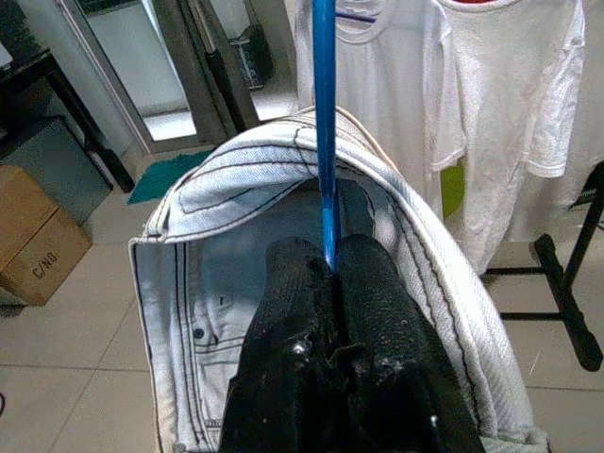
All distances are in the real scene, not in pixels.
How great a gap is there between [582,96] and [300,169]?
616 millimetres

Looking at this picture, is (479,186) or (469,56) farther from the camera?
(479,186)

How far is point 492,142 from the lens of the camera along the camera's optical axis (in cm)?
58.5

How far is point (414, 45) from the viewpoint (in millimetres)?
536

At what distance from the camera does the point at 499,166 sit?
62.3 centimetres

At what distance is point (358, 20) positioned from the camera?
23.11 inches

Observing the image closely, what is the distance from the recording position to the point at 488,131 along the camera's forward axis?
57.5 cm

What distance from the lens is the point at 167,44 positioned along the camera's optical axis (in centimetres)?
148.1

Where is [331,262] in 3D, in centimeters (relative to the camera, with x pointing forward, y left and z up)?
(8.7, -0.7, -0.9)

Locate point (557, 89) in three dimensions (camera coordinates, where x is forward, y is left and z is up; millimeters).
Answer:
(499, -338, 175)

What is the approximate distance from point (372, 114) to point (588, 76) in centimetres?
31.2

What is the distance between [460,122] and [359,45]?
0.670 feet

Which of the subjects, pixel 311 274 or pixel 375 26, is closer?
pixel 311 274

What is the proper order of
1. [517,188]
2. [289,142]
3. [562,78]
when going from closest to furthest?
1. [289,142]
2. [562,78]
3. [517,188]

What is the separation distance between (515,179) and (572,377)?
494 millimetres

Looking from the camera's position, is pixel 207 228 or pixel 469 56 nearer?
pixel 207 228

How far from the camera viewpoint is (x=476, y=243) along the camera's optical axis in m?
0.746

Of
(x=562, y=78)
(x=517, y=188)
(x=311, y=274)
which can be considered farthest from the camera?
(x=517, y=188)

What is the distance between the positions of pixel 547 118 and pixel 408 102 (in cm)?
19.5

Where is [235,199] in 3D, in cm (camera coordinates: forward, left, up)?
(12.5, 2.2, 0.7)

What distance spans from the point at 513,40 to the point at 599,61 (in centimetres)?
11.9

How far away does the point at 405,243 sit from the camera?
9.9 cm

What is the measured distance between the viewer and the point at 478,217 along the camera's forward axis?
0.720 m
